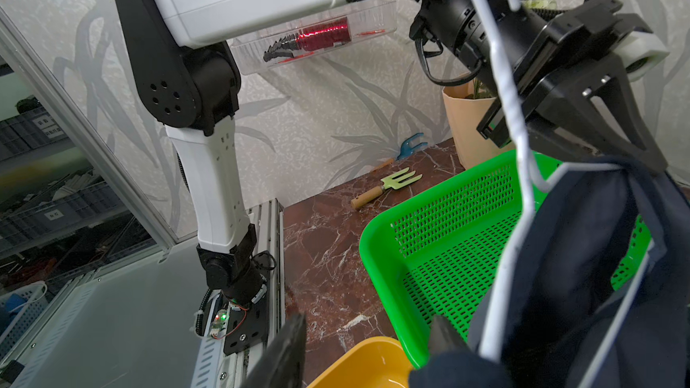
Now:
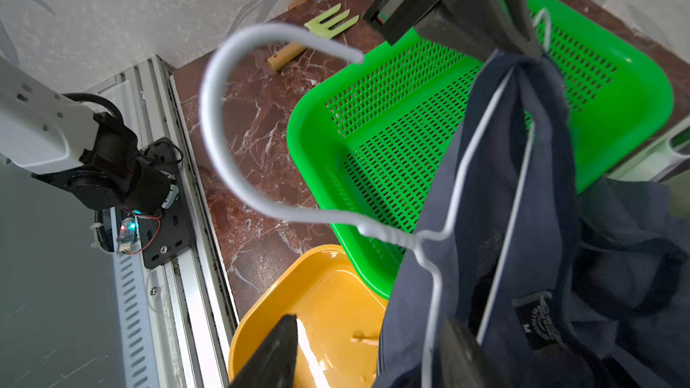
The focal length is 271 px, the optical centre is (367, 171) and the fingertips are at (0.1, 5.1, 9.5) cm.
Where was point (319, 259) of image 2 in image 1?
[372, 359]
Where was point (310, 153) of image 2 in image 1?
[377, 261]
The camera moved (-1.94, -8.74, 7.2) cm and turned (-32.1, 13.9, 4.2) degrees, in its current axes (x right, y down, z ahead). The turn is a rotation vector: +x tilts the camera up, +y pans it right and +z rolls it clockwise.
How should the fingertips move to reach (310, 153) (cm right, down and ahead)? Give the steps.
Same point in image 1: (377, 261)
Lens distortion: small, but non-square pixels can throw off triangulation
Depth ≈ 31.9 cm
Right of the camera = (x - centre x) × depth / focal length = (310 - 367) × 31.9 / 271 = -6.7 cm
Down from the camera = (y - centre y) × depth / focal length = (153 - 171) × 31.9 / 271 = -2.1 cm
Offset = (right, down, depth) - fingertips = (-6.7, -2.1, 31.9) - (0.1, 5.1, 9.5) = (-6.8, -7.2, 22.4) cm
Between the fingers? no
